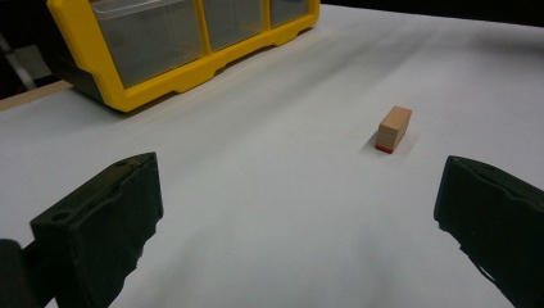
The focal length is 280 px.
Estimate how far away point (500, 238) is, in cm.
6.9
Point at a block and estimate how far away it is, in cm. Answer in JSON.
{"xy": [393, 130], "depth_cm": 21.4}
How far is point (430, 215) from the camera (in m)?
0.18
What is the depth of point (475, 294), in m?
0.14
